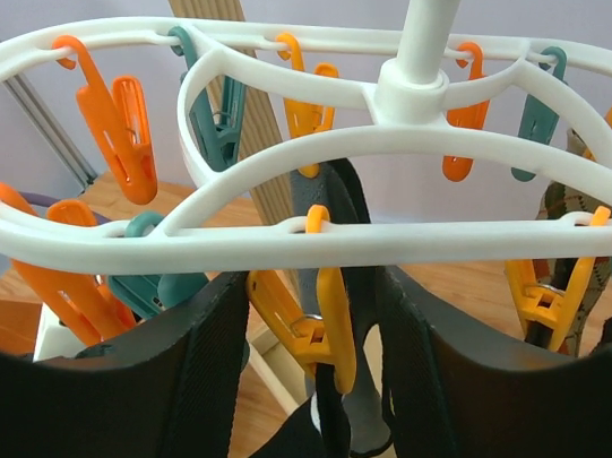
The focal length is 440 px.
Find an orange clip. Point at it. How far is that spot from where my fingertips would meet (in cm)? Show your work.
Where the fingertips would meet: at (313, 274), depth ≈ 14.9 cm
Orange clip: at (115, 117), depth ≈ 18.8 cm
Forward = object depth − fingertip depth = 18.8 − 14.9 = 3.9 cm
Right of the fingertips ≈ -8.6 cm
Down from the fingertips ≈ -6.2 cm
Straight-line distance = √(forward² + right² + down²) = √(3.9² + (-8.6)² + (-6.2)²) = 11.3 cm
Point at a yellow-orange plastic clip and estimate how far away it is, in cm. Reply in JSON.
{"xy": [545, 305], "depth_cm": 17.2}
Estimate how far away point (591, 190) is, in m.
0.139
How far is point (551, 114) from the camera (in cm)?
18.3
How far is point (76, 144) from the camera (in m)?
0.964
